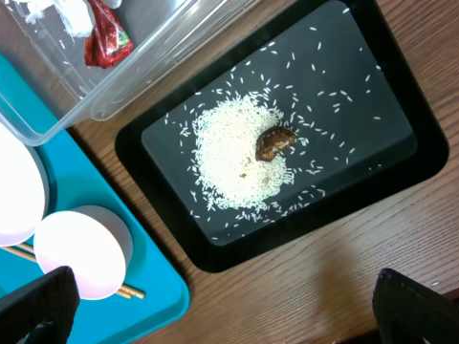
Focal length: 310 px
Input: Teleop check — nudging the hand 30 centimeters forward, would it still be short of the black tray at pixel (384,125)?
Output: No.
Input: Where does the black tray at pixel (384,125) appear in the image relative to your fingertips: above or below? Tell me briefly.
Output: The black tray at pixel (384,125) appears above the fingertips in the image.
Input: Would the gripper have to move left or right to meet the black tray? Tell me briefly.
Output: Right.
